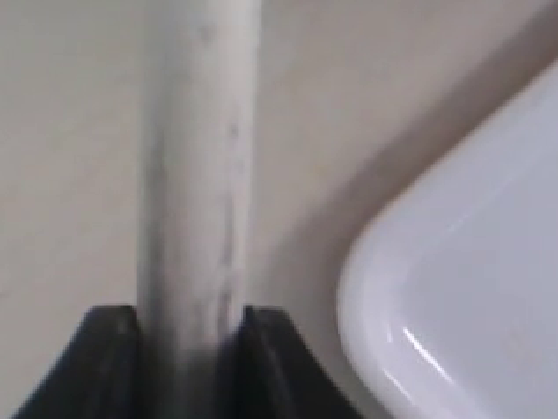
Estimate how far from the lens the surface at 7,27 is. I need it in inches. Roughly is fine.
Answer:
approx. 8 in
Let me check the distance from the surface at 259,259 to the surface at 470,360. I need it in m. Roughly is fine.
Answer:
approx. 0.06 m
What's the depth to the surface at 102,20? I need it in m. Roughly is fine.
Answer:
approx. 0.20 m
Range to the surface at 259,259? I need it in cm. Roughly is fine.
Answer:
approx. 22 cm
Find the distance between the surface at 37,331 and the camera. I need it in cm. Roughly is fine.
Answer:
approx. 22 cm
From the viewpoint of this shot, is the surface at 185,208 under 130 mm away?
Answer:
yes
